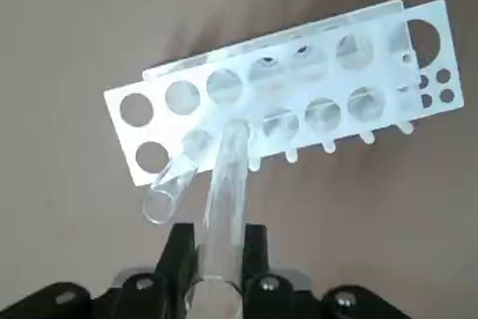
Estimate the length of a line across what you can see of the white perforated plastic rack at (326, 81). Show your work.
Physical size ~ 22.2 cm
Opposite edges: (120, 144), (454, 52)
Apparent size = sqrt((454 - 120)**2 + (144 - 52)**2) = 346 px
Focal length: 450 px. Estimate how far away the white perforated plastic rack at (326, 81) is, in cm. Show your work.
Distance = focal length * physical size / apparent size = 450 * 22.2 / 346 = 28.9 cm
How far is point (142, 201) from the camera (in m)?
0.415
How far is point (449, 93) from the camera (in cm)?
28.5
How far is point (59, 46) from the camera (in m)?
0.385
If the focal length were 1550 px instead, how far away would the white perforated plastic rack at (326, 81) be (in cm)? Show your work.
Distance = focal length * physical size / apparent size = 1550 * 22.2 / 346 = 99.5 cm
